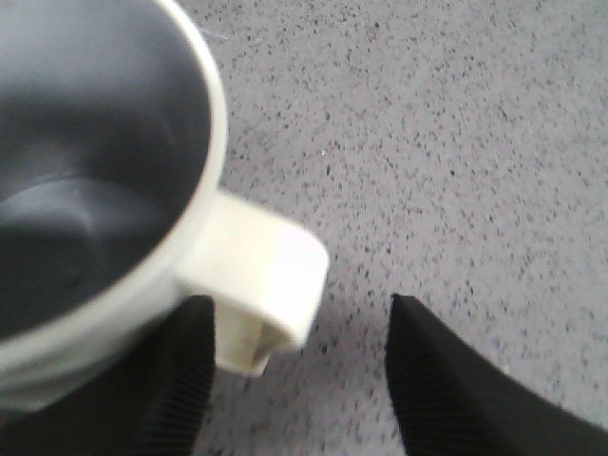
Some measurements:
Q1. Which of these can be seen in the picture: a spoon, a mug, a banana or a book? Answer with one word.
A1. Mug

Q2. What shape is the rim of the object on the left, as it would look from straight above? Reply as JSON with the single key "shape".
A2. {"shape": "round"}

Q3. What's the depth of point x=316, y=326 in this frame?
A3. approximately 17.0 centimetres

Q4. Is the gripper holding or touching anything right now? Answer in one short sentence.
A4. The gripper's two dark fingertips don't appear to be holding anything, though one of them overlaps the cup in view.

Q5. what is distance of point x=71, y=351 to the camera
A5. approximately 7.5 centimetres

